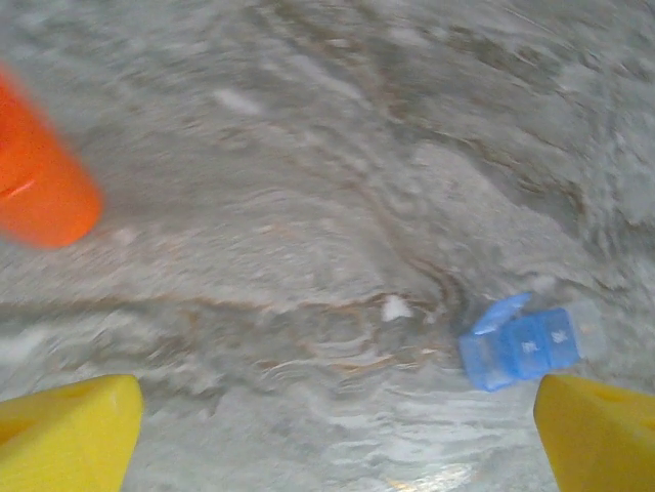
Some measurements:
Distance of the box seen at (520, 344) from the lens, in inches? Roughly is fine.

Its depth is about 11 in.

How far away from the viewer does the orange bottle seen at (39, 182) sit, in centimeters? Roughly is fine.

I'd say 16 cm.

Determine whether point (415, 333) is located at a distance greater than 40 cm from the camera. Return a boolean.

false

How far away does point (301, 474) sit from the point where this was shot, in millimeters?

The depth is 242 mm.

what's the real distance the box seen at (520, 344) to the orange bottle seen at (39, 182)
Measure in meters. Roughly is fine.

Approximately 0.29 m.

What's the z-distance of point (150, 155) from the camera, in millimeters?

250 mm, roughly.

